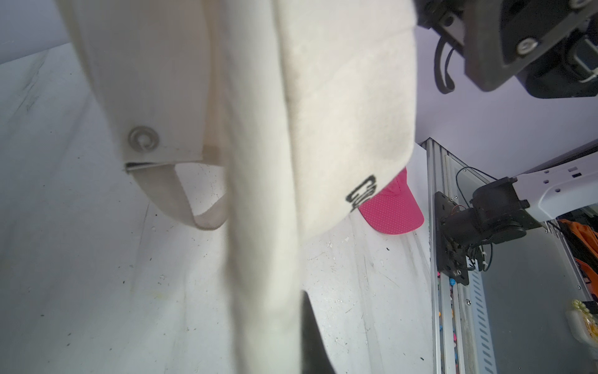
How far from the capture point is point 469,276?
0.440 meters

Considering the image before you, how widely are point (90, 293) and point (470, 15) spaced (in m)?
0.345

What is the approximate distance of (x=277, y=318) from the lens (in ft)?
0.226

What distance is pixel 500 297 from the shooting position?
44.7 cm

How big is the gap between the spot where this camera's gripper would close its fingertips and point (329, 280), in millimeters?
236

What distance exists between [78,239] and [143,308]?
96 mm

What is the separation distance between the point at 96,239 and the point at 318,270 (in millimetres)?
272

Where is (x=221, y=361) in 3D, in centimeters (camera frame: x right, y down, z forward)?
(-7.6, 17.5, 22.1)

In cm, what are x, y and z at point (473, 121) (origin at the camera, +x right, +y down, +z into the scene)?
(51.6, -16.9, 60.3)

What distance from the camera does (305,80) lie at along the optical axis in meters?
0.058

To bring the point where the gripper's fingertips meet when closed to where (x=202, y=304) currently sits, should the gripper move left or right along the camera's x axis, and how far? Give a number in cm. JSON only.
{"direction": "left", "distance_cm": 10.4}

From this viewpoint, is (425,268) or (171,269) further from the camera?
(425,268)

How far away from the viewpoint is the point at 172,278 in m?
0.237

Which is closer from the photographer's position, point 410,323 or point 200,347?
point 200,347

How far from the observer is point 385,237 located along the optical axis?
1.306 feet

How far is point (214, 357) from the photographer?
220mm

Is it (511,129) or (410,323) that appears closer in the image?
(410,323)

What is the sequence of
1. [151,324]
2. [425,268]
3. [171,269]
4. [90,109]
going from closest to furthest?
[151,324]
[171,269]
[90,109]
[425,268]

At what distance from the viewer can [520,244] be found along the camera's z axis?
585 mm

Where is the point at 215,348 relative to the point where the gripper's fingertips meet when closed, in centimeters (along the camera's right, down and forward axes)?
(-8.4, 11.4, 12.8)

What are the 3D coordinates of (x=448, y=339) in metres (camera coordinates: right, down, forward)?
(0.258, 0.243, 0.350)

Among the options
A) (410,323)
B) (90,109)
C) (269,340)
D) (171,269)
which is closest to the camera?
(269,340)

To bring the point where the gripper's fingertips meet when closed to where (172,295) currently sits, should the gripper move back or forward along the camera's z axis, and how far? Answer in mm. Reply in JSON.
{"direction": "forward", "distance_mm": 134}

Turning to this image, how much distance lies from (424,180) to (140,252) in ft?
1.990

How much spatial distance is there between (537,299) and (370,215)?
0.488 metres

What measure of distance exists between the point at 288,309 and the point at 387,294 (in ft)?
1.098

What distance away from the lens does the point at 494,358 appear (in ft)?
1.205
